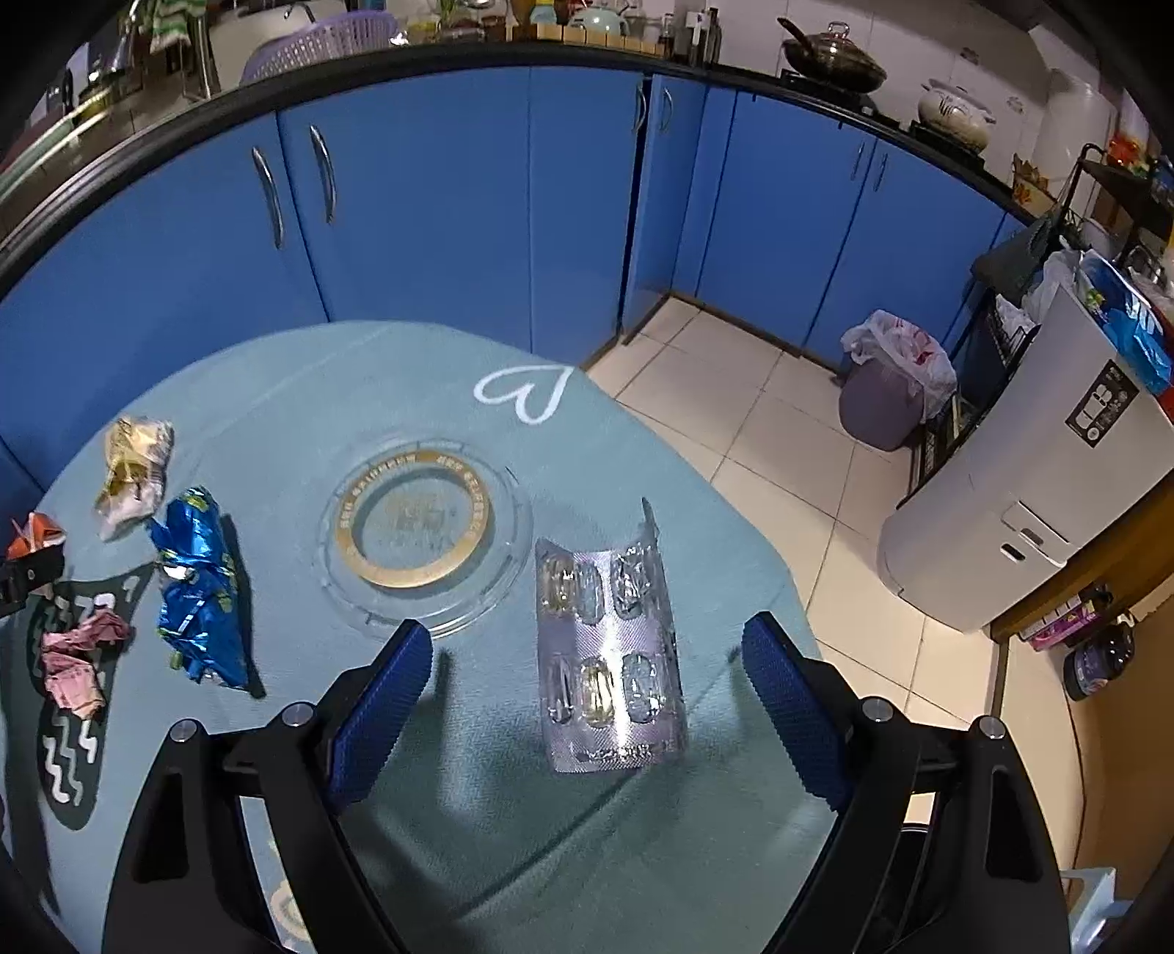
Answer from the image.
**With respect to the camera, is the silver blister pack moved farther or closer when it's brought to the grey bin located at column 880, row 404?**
farther

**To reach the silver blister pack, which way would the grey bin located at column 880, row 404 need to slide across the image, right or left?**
left

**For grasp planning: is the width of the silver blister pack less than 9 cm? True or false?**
True

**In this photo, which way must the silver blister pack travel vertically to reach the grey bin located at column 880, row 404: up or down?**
up

